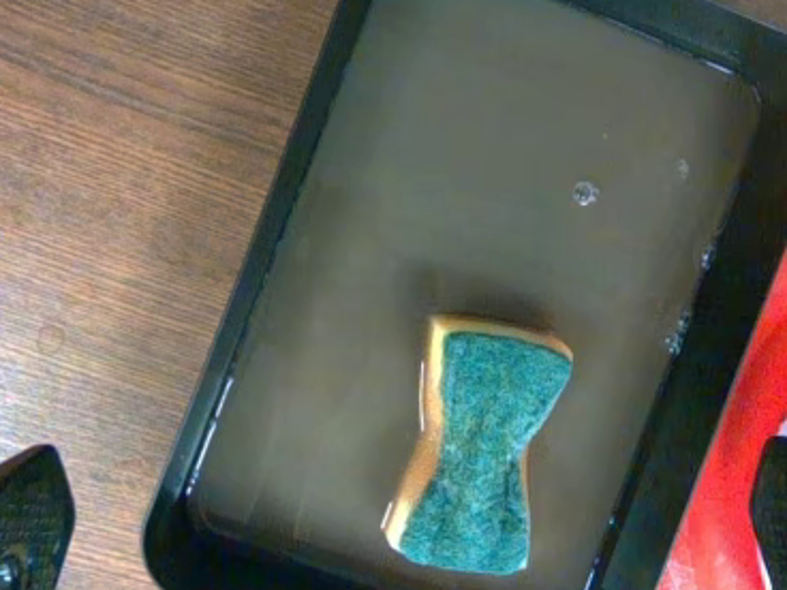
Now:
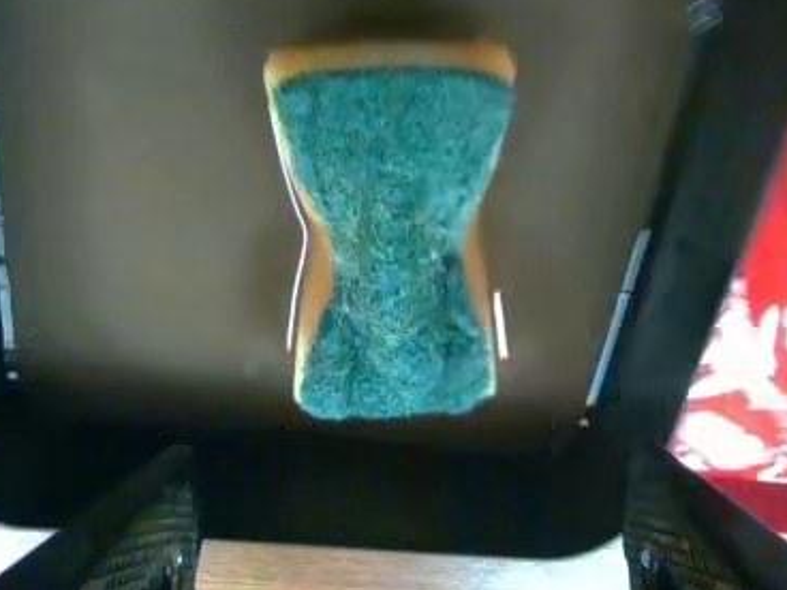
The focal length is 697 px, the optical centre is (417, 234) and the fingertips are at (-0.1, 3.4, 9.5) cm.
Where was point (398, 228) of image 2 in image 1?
[496, 432]
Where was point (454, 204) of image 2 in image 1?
[525, 426]
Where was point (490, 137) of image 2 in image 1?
[555, 388]
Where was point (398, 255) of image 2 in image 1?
[493, 449]
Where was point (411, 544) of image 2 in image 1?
out of view
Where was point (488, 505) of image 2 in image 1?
out of view
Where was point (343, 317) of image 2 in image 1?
[442, 488]
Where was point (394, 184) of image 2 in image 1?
[501, 404]
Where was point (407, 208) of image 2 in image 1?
[503, 421]
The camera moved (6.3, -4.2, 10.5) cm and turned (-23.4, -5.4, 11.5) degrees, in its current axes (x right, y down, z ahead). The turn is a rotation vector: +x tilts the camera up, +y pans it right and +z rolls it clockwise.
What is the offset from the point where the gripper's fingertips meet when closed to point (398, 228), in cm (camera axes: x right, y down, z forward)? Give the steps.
Match in image 1: (496, 432)
Lens distortion: small
Corrected for the turn = (496, 432) rotated by (23.4, 5.4, -11.5) degrees = (570, 118)
Shift in x = 570 − 398 = 172 px
Pixels from centre = 570 − 417 = 153 px
Depth = (focal length × move right − pixels from centre × move ahead) / shift = (697 × 6.3 − 153 × 10.5) / 172 = (4391.1 − 1606.5) / 172 = 2784.6 / 172 = 16.2 cm
Right of the camera = (x − centre x) × depth / focal length = (398 − 417) × 16.2 / 697 = -0.4 cm
Down from the camera = (y − centre y) × depth / focal length = (228 − 234) × 16.2 / 697 = -0.1 cm
From the fingertips = (right, down, depth) − fingertips = (-0.4, -0.1, 16.2) − (-0.1, 3.4, 9.5) = (-0.3, -3.5, 6.7) cm
Between the fingers? no
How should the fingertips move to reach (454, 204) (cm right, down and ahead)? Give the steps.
Match in image 1: (525, 426)
Lens distortion: small
Corrected for the turn = (525, 426) rotated by (23.4, 5.4, -11.5) degrees = (599, 107)
Shift in x = 599 − 454 = 145 px
Pixels from centre = 599 − 417 = 182 px
Depth = (focal length × move right − pixels from centre × move ahead) / shift = (697 × 6.3 − 182 × 10.5) / 145 = (4391.1 − 1911) / 145 = 2480.1 / 145 = 17.1 cm
Right of the camera = (x − centre x) × depth / focal length = (454 − 417) × 17.1 / 697 = 0.9 cm
Down from the camera = (y − centre y) × depth / focal length = (204 − 234) × 17.1 / 697 = -0.7 cm
From the fingertips = (right, down, depth) − fingertips = (0.9, -0.7, 17.1) − (-0.1, 3.4, 9.5) = (1.0, -4.1, 7.6) cm
Between the fingers? no
